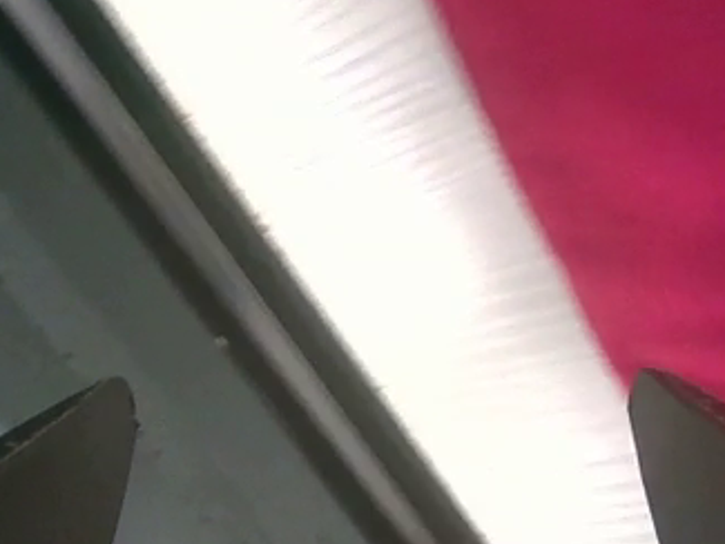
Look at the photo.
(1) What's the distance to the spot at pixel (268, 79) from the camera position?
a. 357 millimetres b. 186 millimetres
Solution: b.
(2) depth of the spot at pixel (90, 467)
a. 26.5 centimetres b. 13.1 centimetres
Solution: b.
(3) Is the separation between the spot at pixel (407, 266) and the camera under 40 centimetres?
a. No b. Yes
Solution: b.
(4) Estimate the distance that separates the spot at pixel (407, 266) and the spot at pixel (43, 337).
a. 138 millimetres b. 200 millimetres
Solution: a.
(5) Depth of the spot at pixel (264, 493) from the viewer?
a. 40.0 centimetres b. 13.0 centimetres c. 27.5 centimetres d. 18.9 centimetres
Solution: c.
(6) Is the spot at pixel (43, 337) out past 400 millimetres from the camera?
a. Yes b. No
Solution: b.
